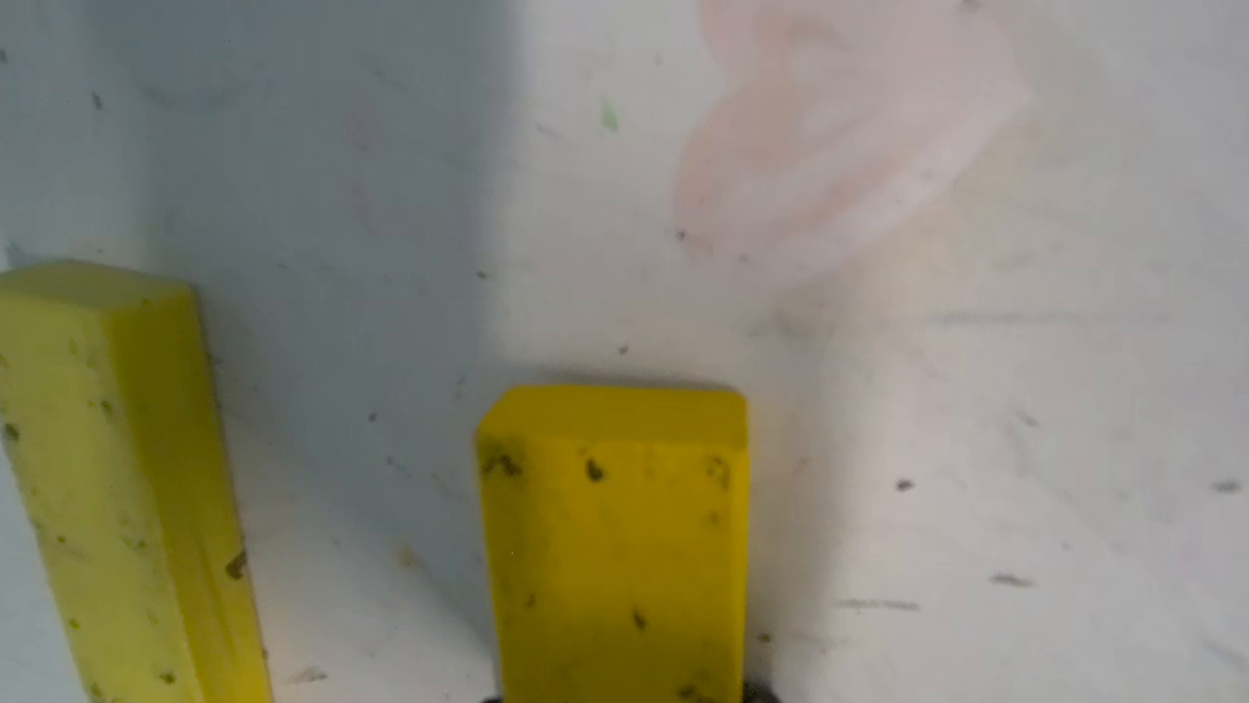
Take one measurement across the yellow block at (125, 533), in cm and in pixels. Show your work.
True span ≈ 3.3 cm
Endpoints: (43, 559), (233, 501)
Span in the image = √((233 - 43)² + (559 - 501)²) = 199 px
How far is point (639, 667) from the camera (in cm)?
7.4
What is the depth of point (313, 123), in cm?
8.4
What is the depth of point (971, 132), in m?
0.063
